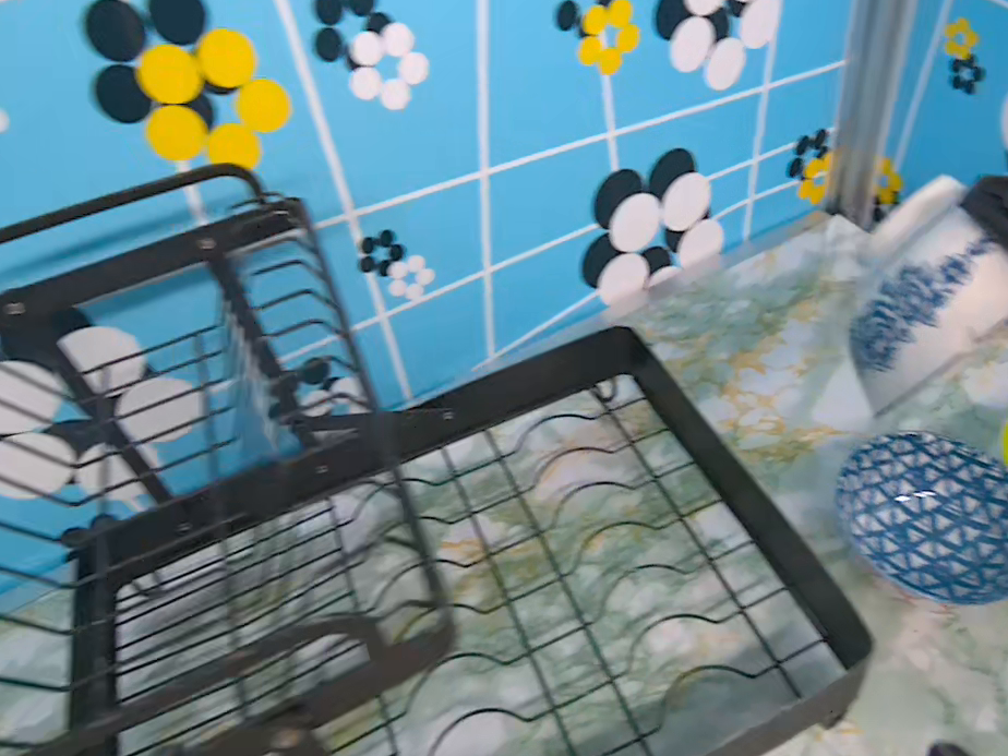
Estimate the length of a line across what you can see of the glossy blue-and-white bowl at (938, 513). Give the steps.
True size ≈ 9.5 cm
Opposite edges: (909, 591), (971, 448)
Size in the image = sqrt((971 - 909)^2 + (591 - 448)^2) = 156 px
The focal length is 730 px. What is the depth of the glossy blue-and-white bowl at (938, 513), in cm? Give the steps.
Distance from the camera = focal length * true size / size in the image = 730 * 9.5 / 156 = 44.5 cm
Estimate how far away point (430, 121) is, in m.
0.547
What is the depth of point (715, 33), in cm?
63.1
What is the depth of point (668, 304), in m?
0.686
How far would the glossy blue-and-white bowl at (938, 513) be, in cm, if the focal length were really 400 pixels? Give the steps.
Distance from the camera = focal length * true size / size in the image = 400 * 9.5 / 156 = 24.4 cm
